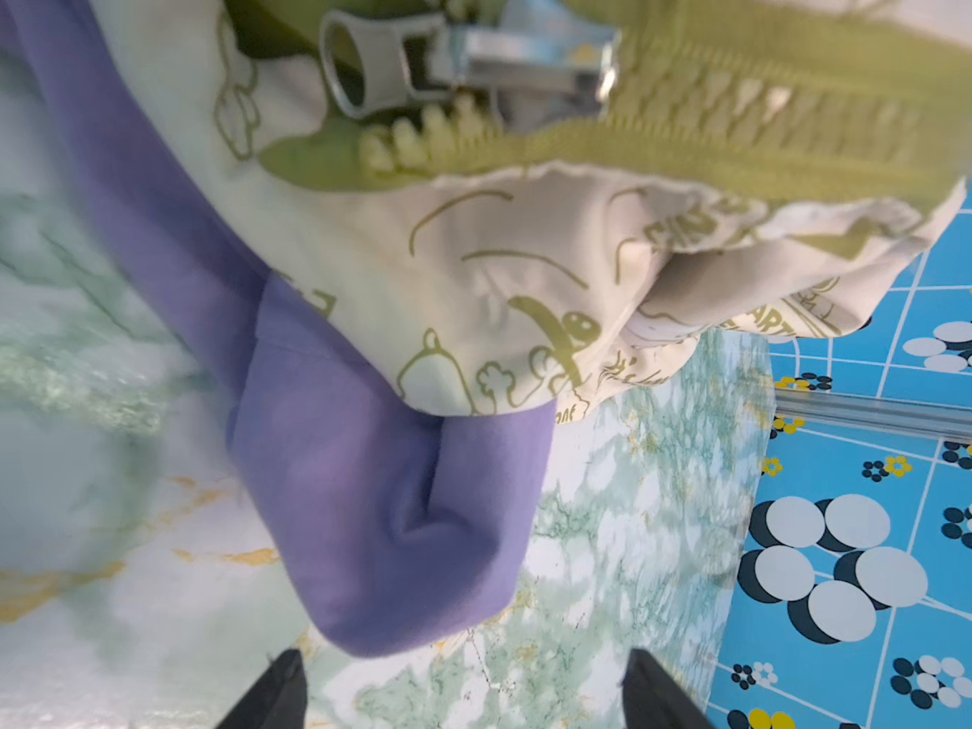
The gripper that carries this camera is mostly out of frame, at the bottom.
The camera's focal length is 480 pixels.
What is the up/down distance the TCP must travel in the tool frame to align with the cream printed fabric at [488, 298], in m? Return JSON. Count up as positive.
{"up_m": 0.066}
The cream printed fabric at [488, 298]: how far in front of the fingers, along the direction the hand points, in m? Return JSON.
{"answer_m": 0.017}
